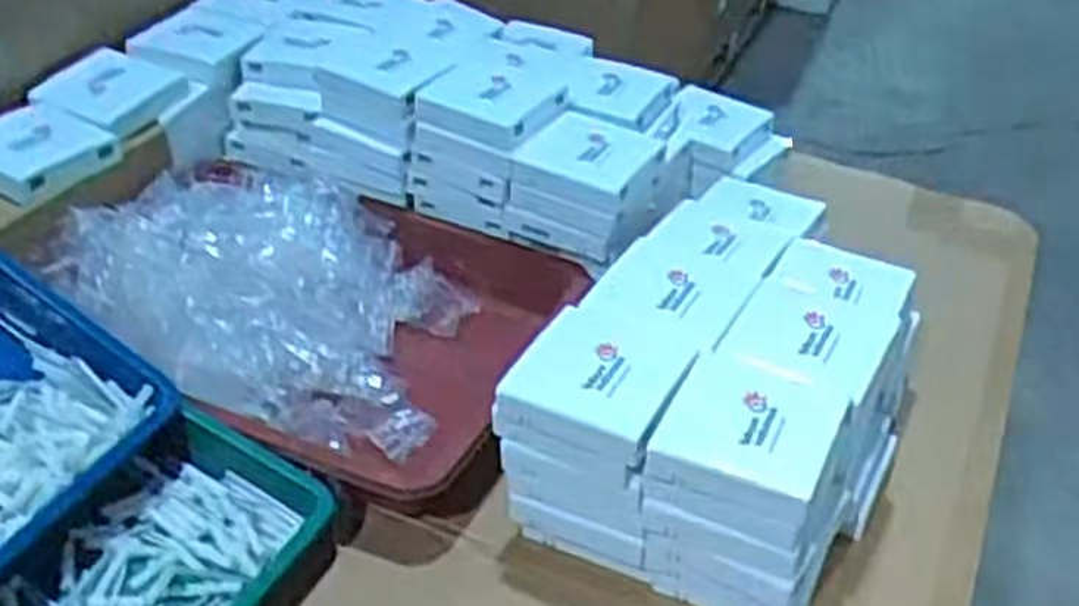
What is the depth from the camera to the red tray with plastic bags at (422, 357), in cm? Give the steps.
Edges: (42, 211), (490, 442)
Real size across the line of sight ≈ 35.2 cm
Size in the image = √((490 - 42)² + (442 - 211)²) = 504 px
Focal length ≈ 1120 px
Distance from the camera = focal length × real size / size in the image = 1120 × 35.2 / 504 = 78.2 cm
